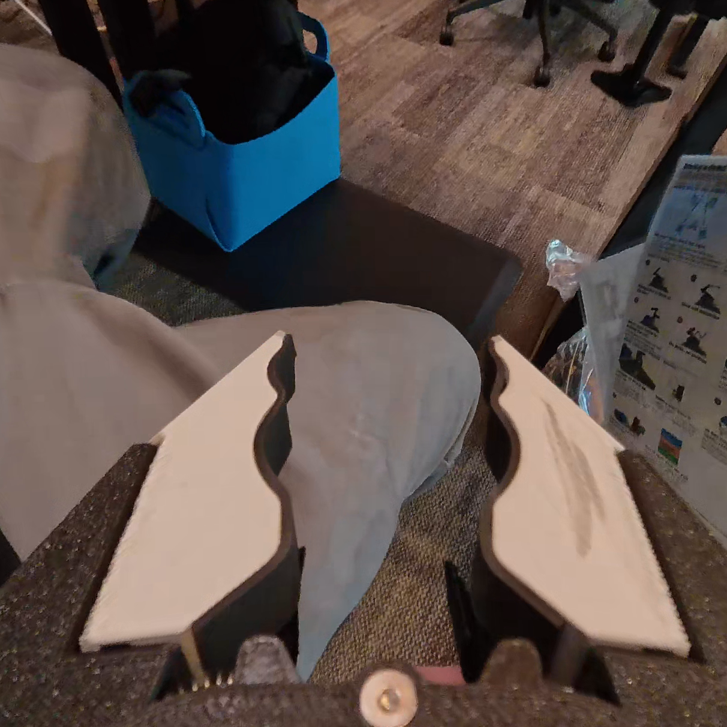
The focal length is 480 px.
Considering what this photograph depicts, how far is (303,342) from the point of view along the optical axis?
29.1 centimetres

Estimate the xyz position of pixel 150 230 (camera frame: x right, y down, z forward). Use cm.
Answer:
(-48.5, -30.4, 117.4)

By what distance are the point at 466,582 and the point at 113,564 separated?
80.8 cm

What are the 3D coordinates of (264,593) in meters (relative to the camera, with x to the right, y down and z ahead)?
(-0.014, 0.033, 0.067)

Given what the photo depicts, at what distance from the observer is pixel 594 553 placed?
6.8 cm

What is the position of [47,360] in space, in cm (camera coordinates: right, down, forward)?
(-15.7, 0.0, 25.4)

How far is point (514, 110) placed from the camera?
5.318 feet

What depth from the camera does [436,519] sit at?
83.1 cm

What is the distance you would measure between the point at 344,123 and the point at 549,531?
1610mm

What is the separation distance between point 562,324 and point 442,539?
0.482 metres

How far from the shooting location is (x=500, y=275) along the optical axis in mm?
1170

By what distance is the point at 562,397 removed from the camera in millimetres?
104

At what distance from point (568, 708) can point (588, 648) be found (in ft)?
0.042

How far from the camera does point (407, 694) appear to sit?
50 millimetres

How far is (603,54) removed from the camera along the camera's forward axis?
6.074 feet

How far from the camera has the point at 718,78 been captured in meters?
0.575
